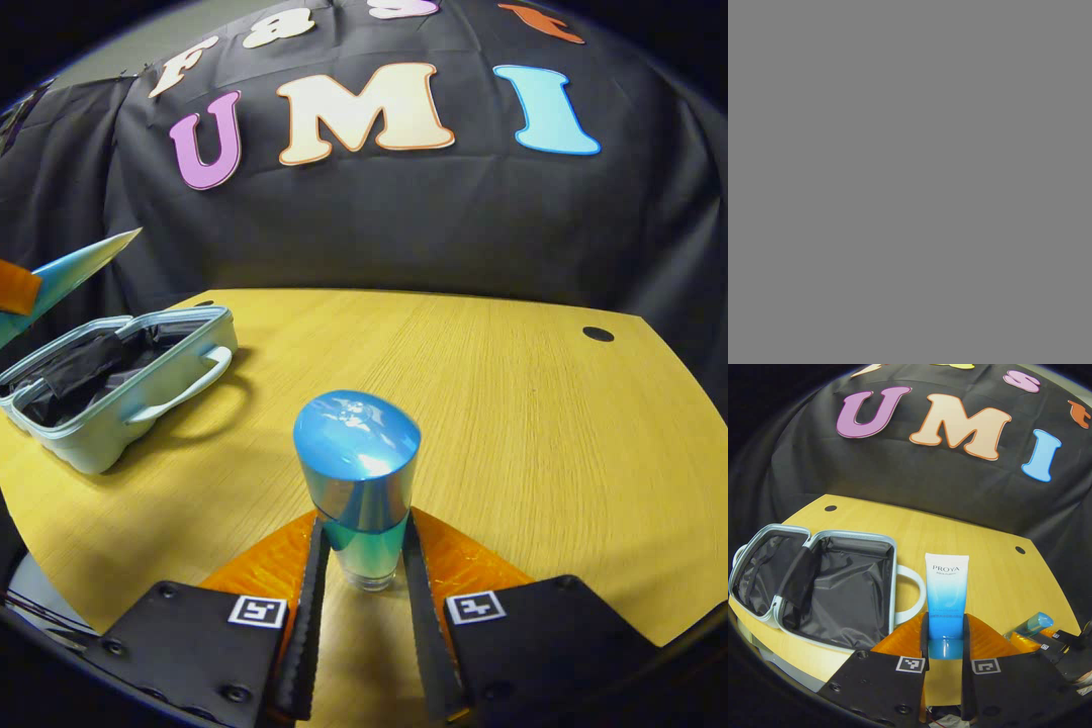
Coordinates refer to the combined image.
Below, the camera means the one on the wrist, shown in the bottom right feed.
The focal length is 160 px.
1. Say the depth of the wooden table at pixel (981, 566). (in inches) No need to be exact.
17 in.
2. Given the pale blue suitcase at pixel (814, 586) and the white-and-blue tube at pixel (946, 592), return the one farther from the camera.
The pale blue suitcase.
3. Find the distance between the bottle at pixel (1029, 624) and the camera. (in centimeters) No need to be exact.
19 cm.
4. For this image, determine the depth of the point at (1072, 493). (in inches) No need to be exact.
17 in.
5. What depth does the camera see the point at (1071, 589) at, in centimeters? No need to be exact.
57 cm.
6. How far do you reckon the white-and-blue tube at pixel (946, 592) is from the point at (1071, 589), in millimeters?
1055 mm.
